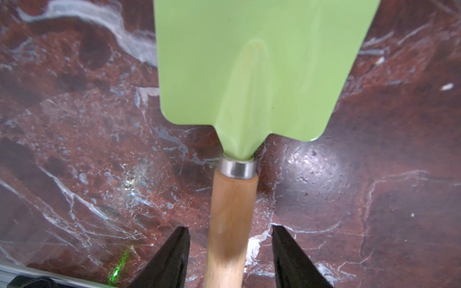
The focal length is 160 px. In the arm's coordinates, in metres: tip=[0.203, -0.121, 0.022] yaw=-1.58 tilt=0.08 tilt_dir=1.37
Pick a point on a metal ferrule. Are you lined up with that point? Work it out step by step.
Metal ferrule: pixel (237, 169)
Where the gripper would land: (229, 234)
Gap right in the picture ~ 0.004 m
Gap up in the picture ~ 0.045 m
Picture right, in the arm's axes = (cos(yaw), sin(yaw)) = (cos(-1.58), sin(-1.58)) = (-0.009, -1.000)
Picture up, in the arm's axes = (-sin(yaw), cos(yaw)) = (1.000, -0.009)
Move = gap right * picture right + gap up * picture up = 0.004 * (-0.009, -1.000) + 0.045 * (1.000, -0.009) = (0.045, -0.004) m
Target = tip + move = (0.203, -0.121) + (0.045, -0.004) = (0.248, -0.125) m
Distance to move = sqrt(0.045**2 + (-0.004)**2) = 0.045 m
Lined up (within 0.02 m)? 0.045 >= 0.02, so no
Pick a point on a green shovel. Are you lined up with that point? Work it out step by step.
Green shovel: pixel (257, 60)
Where the gripper would land: (229, 234)
Gap right in the picture ~ 0.010 m
Gap up in the picture ~ 0.086 m
Picture right, in the arm's axes = (cos(yaw), sin(yaw)) = (cos(-1.58), sin(-1.58)) = (-0.009, -1.000)
Picture up, in the arm's axes = (-sin(yaw), cos(yaw)) = (1.000, -0.009)
Move = gap right * picture right + gap up * picture up = 0.010 * (-0.009, -1.000) + 0.086 * (1.000, -0.009) = (0.086, -0.011) m
Target = tip + move = (0.203, -0.121) + (0.086, -0.011) = (0.289, -0.132) m
Distance to move = sqrt(0.086**2 + (-0.011)**2) = 0.087 m
Lined up (within 0.02 m)? 0.087 >= 0.02, so no
